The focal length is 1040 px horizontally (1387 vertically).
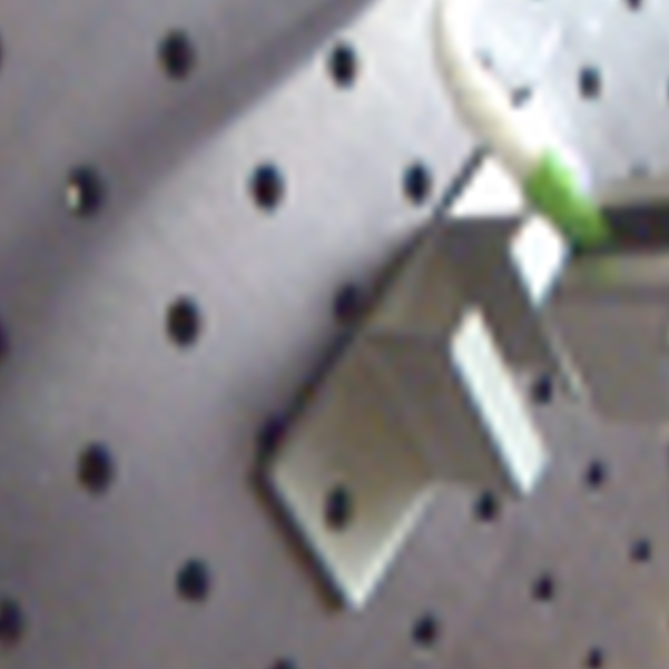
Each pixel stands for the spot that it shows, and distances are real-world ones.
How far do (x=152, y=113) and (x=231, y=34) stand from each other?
0.019 meters

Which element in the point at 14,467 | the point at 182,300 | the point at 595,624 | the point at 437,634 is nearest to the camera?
the point at 14,467

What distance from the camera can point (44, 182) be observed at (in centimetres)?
16.3

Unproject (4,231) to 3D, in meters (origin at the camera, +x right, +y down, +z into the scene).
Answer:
(-0.053, -0.012, 0.160)

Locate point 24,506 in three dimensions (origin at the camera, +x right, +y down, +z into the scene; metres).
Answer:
(-0.051, 0.021, 0.164)

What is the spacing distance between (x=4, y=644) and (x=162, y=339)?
4.8 cm

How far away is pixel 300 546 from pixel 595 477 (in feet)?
0.279

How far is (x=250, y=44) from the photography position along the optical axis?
0.601 feet

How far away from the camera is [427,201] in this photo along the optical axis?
20.9 cm

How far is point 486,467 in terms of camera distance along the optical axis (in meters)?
0.189

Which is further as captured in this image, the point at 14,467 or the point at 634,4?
the point at 634,4

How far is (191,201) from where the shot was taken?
17.8 cm

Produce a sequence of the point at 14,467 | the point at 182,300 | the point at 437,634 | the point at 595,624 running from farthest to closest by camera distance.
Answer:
1. the point at 595,624
2. the point at 437,634
3. the point at 182,300
4. the point at 14,467

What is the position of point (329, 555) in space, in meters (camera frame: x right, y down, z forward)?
(-0.001, 0.031, 0.194)

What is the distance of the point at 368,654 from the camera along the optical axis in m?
0.205

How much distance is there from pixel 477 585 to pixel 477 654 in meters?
0.012

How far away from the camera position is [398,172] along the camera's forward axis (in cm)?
20.3

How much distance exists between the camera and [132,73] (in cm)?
17.1

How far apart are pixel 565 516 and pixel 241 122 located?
0.106m

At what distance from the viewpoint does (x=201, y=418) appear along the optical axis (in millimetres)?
182

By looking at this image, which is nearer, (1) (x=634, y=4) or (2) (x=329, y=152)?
(2) (x=329, y=152)

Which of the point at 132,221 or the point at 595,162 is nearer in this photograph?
the point at 132,221

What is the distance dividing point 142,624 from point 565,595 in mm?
106
